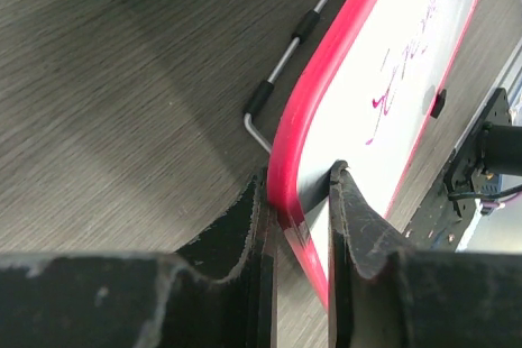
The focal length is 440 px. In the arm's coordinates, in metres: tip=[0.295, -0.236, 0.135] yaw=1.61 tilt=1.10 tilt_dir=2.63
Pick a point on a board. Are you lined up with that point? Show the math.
Board: at (360, 102)
Spot straight below the gripper: (137, 154)
Gap right in the picture ~ 0.013 m
Gap up in the picture ~ 0.025 m
Picture right, in the arm's axes = (cos(yaw), sin(yaw)) = (cos(1.61), sin(1.61)) = (-0.039, 0.999)
Picture up, in the arm's axes = (-sin(yaw), cos(yaw)) = (-0.999, -0.039)
Move = gap right * picture right + gap up * picture up = 0.013 * (-0.039, 0.999) + 0.025 * (-0.999, -0.039) = (-0.025, 0.012) m
Target = tip + move = (0.295, -0.236) + (-0.025, 0.012) = (0.270, -0.224) m
Length of the move = sqrt((-0.025)**2 + 0.012**2) = 0.028 m
Lined up (within 0.02 m)? 0.028 >= 0.02, so no
